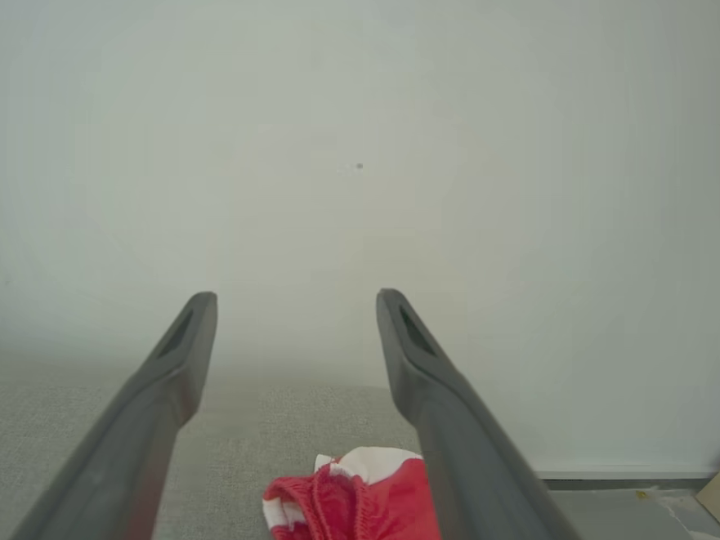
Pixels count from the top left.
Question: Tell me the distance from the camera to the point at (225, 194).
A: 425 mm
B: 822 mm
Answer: A

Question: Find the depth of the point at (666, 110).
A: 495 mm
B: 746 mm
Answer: A

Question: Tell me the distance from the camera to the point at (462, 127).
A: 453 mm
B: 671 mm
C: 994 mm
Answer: A

